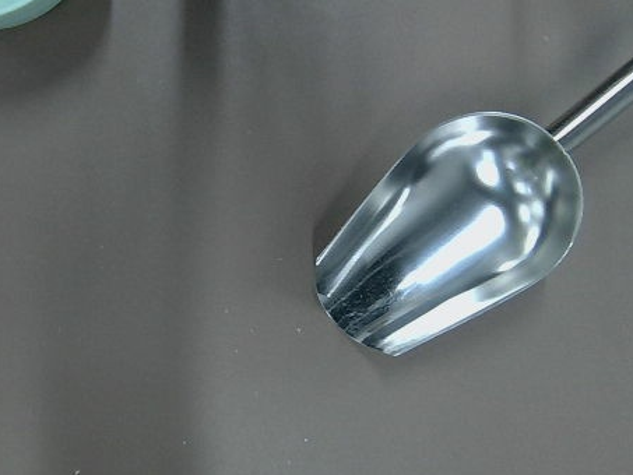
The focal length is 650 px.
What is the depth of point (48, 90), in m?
0.387
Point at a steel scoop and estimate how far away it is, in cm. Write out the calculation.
Location: (447, 236)
Opposite edges: (478, 113), (556, 266)
Size in the image = √((556 - 478)² + (266 - 113)²) = 172 px
Actual size ≈ 9.0 cm
Depth = focal length × actual size / size in the image = 650 × 9.0 / 172 = 34.0 cm
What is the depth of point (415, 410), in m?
0.371
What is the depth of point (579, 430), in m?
0.369
